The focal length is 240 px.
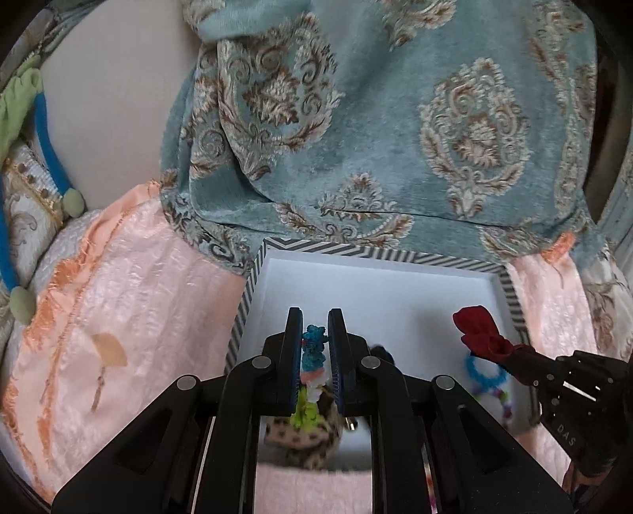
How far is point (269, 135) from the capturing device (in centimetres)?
29.8

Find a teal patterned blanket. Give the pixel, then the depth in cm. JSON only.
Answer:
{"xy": [395, 138], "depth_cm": 28.3}

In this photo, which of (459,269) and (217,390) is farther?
(459,269)

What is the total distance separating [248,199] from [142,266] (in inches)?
7.12

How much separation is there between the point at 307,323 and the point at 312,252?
83 mm

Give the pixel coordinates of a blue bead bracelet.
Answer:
(484, 369)

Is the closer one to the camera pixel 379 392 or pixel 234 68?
pixel 379 392

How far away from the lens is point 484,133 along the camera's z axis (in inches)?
10.26

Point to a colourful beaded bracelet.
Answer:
[313, 348]

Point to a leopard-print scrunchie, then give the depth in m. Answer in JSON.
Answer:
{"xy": [304, 439], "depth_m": 0.145}

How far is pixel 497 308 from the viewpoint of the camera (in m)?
0.259

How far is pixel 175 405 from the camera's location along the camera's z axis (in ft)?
0.168

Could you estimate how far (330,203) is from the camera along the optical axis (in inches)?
12.95

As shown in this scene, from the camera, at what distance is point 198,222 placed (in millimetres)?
303

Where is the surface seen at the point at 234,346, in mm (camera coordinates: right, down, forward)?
(-70, 77, 198)

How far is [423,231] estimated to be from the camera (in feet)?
1.054

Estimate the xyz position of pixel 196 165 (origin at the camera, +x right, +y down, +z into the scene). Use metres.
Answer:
(-0.152, -0.122, 0.274)

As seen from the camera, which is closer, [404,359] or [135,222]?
[404,359]

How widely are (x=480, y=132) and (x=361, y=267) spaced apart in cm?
27.5

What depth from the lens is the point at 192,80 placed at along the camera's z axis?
0.752ft

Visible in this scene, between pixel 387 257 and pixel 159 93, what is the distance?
430 mm

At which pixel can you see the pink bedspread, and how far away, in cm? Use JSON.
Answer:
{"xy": [126, 297], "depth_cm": 24.5}
